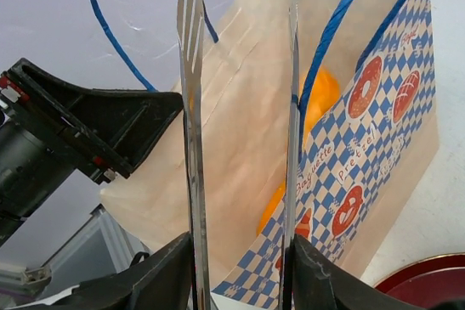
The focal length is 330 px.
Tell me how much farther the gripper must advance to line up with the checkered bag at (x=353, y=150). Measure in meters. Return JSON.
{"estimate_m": 0.120}

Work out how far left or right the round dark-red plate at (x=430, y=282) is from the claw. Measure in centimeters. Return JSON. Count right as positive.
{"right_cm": 20.9}

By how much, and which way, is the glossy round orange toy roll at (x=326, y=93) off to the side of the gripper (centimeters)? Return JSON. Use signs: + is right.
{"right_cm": 8.8}

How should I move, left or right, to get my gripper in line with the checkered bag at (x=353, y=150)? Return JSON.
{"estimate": "right"}

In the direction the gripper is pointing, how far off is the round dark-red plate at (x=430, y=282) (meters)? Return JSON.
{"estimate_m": 0.093}

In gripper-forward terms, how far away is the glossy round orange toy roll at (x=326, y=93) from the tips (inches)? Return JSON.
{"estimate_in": 10.7}

